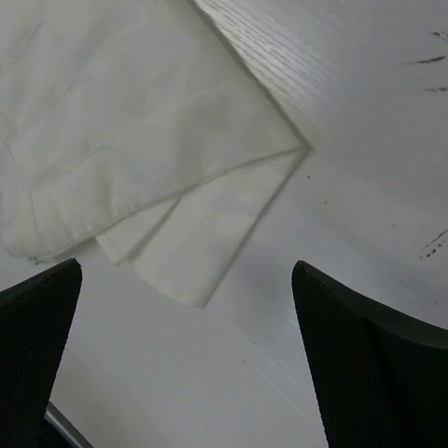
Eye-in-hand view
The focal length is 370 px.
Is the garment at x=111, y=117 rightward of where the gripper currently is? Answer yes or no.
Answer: No
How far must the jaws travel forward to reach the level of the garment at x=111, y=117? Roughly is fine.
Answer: 11 centimeters
